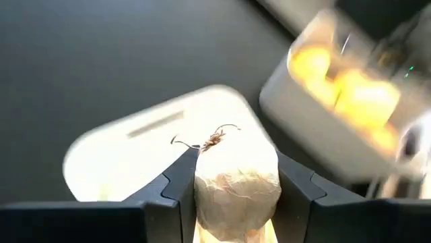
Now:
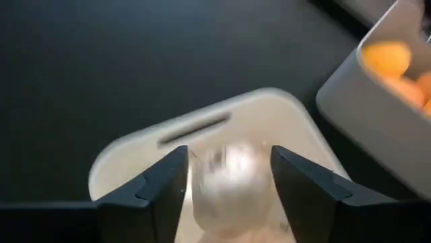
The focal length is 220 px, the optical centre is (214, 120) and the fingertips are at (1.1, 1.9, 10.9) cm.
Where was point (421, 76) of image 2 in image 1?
[336, 77]
